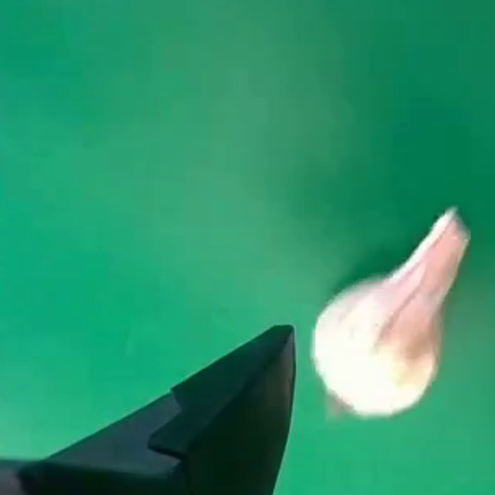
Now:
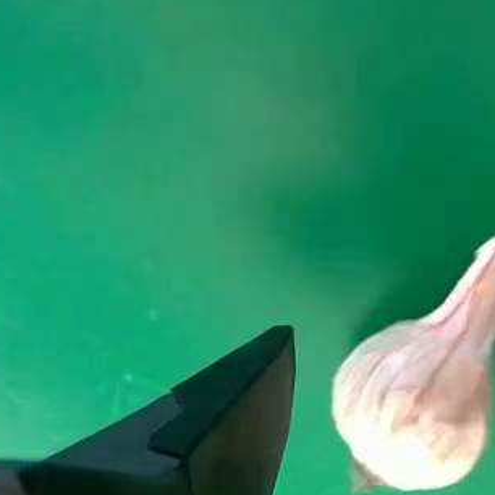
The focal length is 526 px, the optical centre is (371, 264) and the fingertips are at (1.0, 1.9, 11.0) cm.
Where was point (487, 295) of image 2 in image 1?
[440, 258]
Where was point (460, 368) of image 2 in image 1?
[415, 315]
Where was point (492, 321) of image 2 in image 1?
[444, 279]
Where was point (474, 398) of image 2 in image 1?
[426, 337]
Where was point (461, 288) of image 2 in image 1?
[418, 254]
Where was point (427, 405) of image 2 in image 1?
[387, 342]
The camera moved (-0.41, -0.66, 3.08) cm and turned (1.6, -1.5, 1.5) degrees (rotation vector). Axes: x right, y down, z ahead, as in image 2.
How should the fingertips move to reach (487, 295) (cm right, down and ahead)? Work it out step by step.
In image 1: (440, 258)
Lens distortion: small
Without the rotation = (440, 258) rotated by (-1.6, 1.5, -1.5) degrees = (454, 271)
Shift in x = 454 - 487 = -33 px
Pixels from centre = 454 - 371 = 83 px
Depth = (focal length * move right - pixels from centre * move ahead) / shift = (526 * (-0.41) - 83 * 3.08) / (-33) = (-215.66 - 255.64) / (-33) = -471.3 / (-33) = 14.3 cm
Right of the camera = (x - centre x) * depth / focal length = (487 - 371) * 14.3 / 526 = 3.2 cm
Down from the camera = (y - centre y) * depth / focal length = (295 - 264) * 14.3 / 526 = 0.8 cm
Offset = (right, down, depth) - fingertips = (3.2, 0.8, 14.3) - (1.0, 1.9, 11.0) = (2.2, -1.1, 3.3) cm
Between the fingers? no
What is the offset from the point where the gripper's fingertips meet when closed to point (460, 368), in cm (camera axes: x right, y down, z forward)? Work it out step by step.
In image 1: (415, 315)
Lens distortion: small
Without the rotation = (415, 315) rotated by (-1.6, 1.5, -1.5) degrees = (431, 329)
Shift in y = 329 - 368 = -39 px
Pixels from centre = 329 - 264 = 65 px
Depth = (focal length * move down - pixels from centre * move ahead) / shift = (526 * (-0.66) - 65 * 3.08) / (-39) = (-347.16 - 200.2) / (-39) = -547.36 / (-39) = 14.0 cm
Right of the camera = (x - centre x) * depth / focal length = (460 - 371) * 14.0 / 526 = 2.4 cm
Down from the camera = (y - centre y) * depth / focal length = (368 - 264) * 14.0 / 526 = 2.8 cm
Offset = (right, down, depth) - fingertips = (2.4, 2.8, 14.0) - (1.0, 1.9, 11.0) = (1.4, 0.9, 3.0) cm
Between the fingers? no
